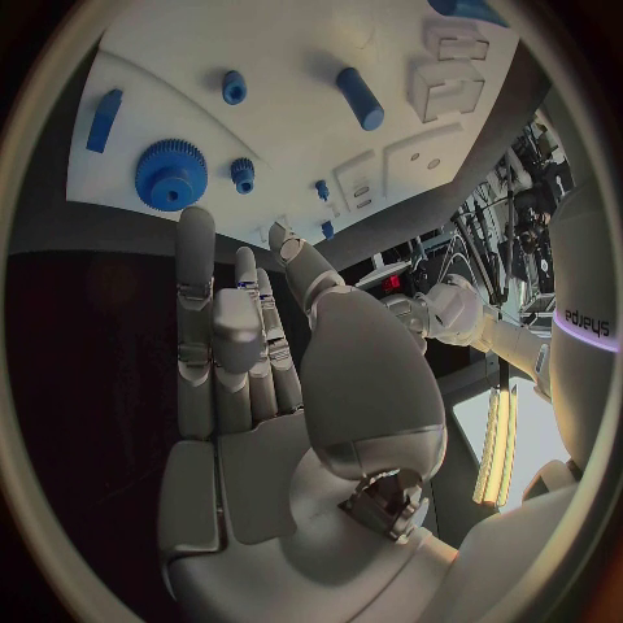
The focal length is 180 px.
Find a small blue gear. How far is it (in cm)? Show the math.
Position in the image: (243, 174)
Endpoints: (242, 158), (242, 194)
Span in the image = 194 - 158 = 36 px
True span: about 2.6 cm
Depth = focal length * true span / span in the image = 180 * 2.6 / 36 = 13.0 cm
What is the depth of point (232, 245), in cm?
26.4
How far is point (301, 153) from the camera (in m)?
0.145
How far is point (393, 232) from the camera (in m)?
0.473
